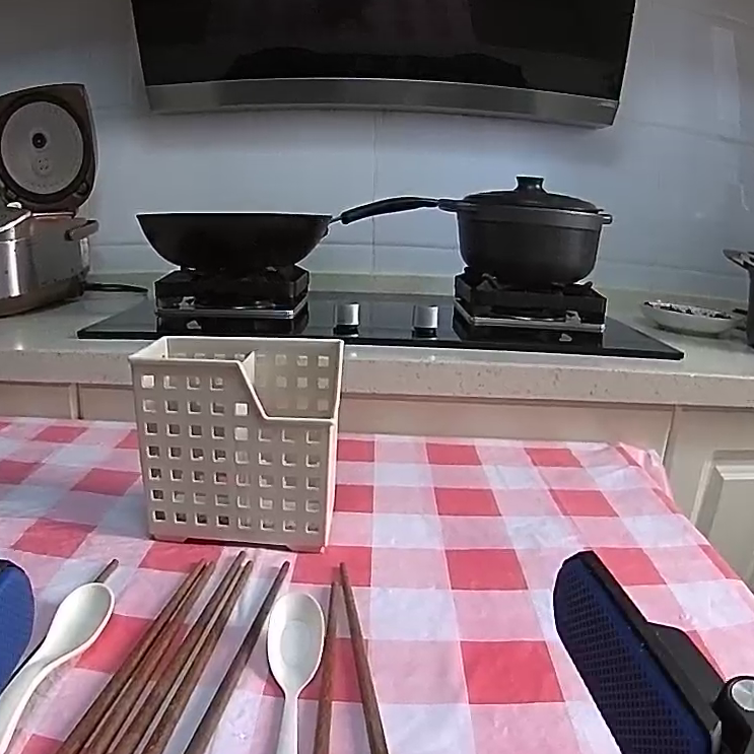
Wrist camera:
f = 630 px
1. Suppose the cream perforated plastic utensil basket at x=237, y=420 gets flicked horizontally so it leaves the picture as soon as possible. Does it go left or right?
Left.
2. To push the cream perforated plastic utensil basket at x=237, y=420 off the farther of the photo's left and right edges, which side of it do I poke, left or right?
Left.
